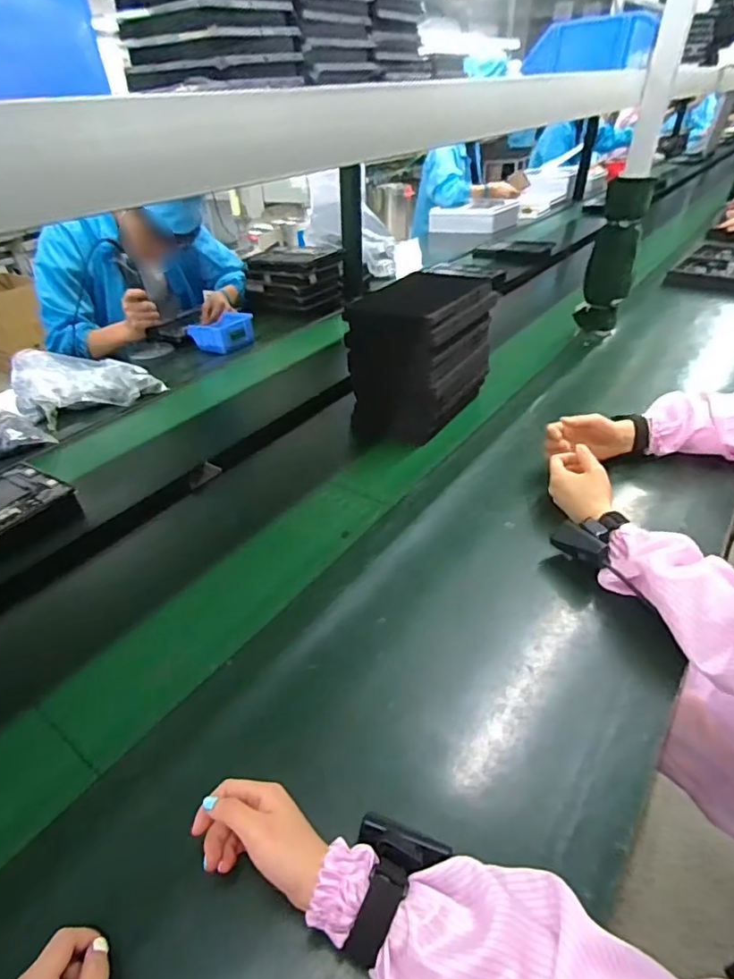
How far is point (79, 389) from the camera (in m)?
1.026
